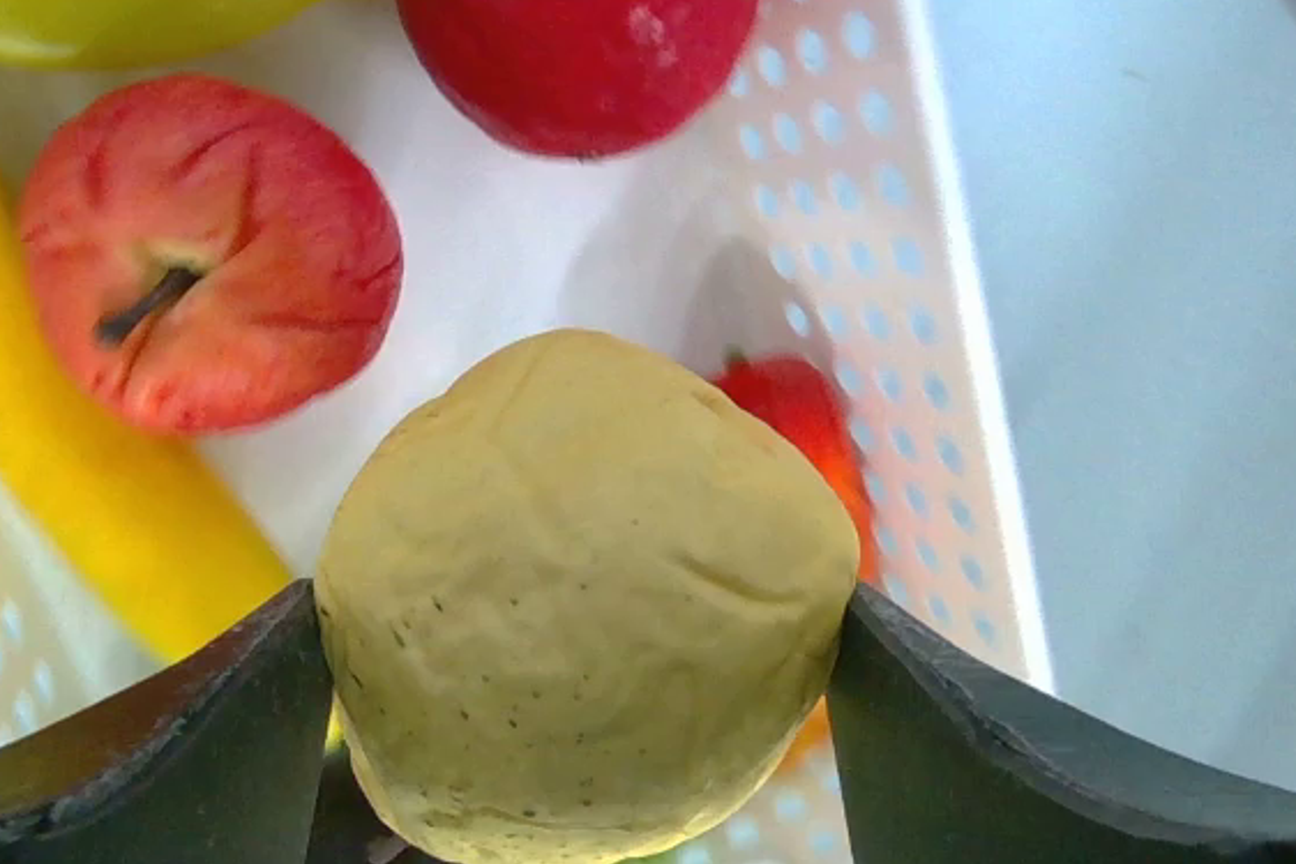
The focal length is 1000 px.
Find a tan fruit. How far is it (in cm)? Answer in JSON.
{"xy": [584, 597], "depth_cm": 11.1}
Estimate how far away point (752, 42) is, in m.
0.223
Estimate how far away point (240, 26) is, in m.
0.185
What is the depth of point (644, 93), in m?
0.195
